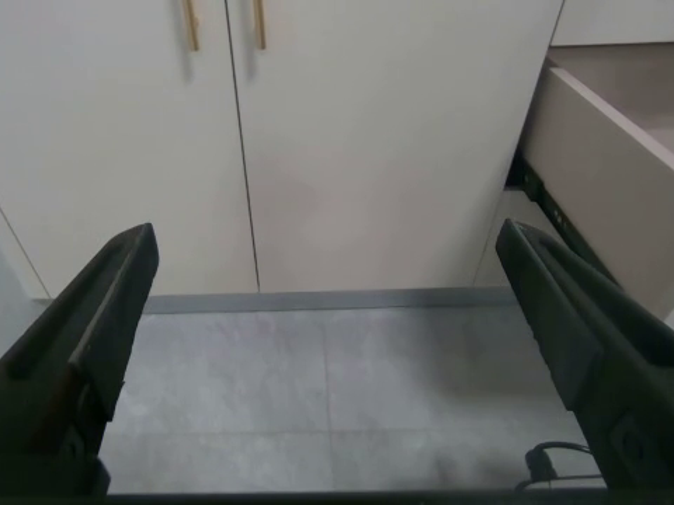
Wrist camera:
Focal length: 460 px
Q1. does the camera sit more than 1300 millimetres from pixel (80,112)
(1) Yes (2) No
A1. 2

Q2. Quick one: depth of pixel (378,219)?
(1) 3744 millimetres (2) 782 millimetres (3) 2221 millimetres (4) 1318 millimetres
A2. 2

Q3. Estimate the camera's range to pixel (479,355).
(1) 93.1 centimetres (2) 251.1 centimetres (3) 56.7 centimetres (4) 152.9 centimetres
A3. 1

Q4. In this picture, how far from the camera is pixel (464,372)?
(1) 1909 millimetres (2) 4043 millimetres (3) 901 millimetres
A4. 3

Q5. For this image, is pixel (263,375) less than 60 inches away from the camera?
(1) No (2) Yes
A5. 2

